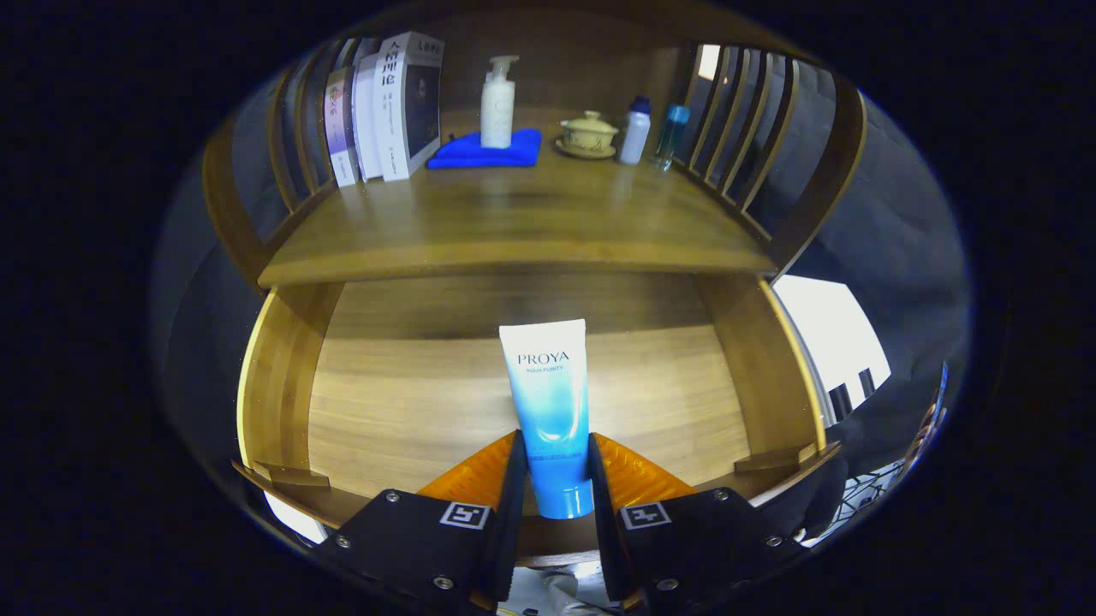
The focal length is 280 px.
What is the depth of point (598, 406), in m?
0.255
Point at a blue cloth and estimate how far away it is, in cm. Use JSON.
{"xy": [487, 154], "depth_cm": 28.4}
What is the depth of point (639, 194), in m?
0.289
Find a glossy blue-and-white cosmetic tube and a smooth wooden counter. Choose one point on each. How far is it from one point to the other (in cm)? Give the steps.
Glossy blue-and-white cosmetic tube: at (550, 402), depth ~ 12.0 cm
Smooth wooden counter: at (514, 223), depth ~ 22.3 cm
Difference across the image ~ 13.9 cm
Depth difference = 22.3 - 12.0 = 10.3 cm
Total distance = sqrt(difference across the image**2 + depth difference**2) = sqrt(13.9**2 + 10.3**2) = 17.3 cm
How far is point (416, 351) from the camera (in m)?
0.265
